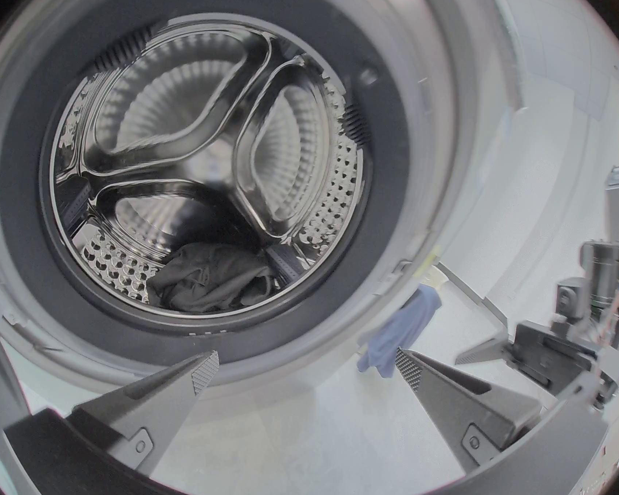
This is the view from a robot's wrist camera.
1. Assess if the steel drum located at (193, 147) is at a larger distance from the camera than the dark crumpled garment located at (208, 280). Format: JSON
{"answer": true}
2. From the camera, how far is the spot at pixel (246, 262)? (Unit: cm) Format: JSON
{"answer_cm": 23.5}
3. Give me the range from the camera to the spot at pixel (377, 341). (Unit: cm) Format: JSON
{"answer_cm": 48.3}
4. In the actual world, the dark crumpled garment located at (208, 280) is how far from the spot at pixel (206, 108)? (Unit: cm) Format: JSON
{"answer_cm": 27.0}
